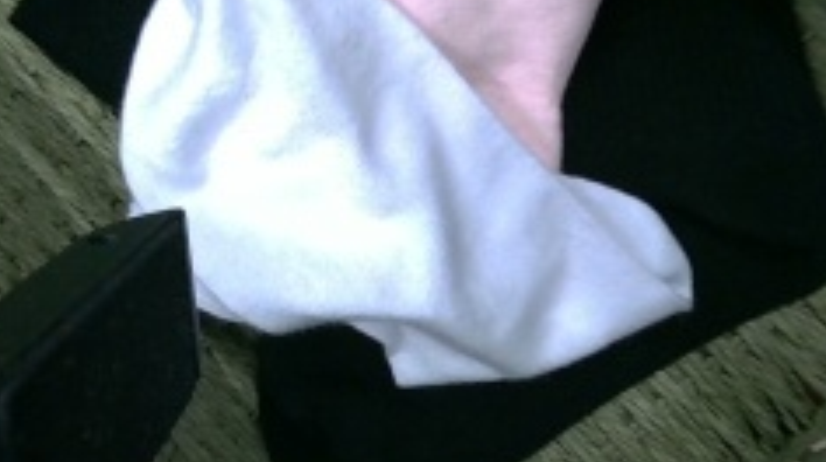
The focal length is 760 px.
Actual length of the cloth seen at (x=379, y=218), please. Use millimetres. about 132 millimeters
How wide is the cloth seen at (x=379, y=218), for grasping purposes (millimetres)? about 72 millimeters
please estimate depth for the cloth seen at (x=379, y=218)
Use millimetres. about 172 millimeters
